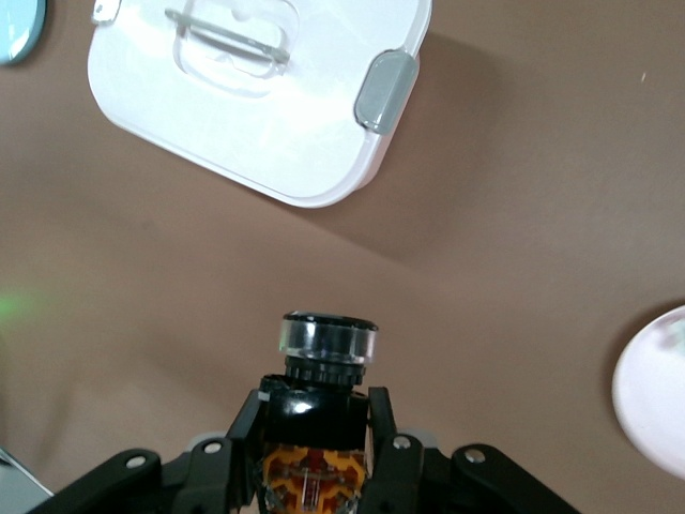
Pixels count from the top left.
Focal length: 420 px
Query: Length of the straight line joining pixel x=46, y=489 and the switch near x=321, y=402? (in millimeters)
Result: approximately 851 mm
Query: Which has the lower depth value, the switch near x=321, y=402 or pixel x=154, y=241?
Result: the switch near x=321, y=402
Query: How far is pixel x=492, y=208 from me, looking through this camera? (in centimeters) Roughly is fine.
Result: approximately 47 cm
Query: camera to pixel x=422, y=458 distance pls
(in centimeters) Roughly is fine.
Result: approximately 11 cm
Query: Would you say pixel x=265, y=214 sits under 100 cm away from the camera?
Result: yes
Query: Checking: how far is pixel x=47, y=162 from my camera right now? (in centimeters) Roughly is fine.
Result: approximately 67 cm
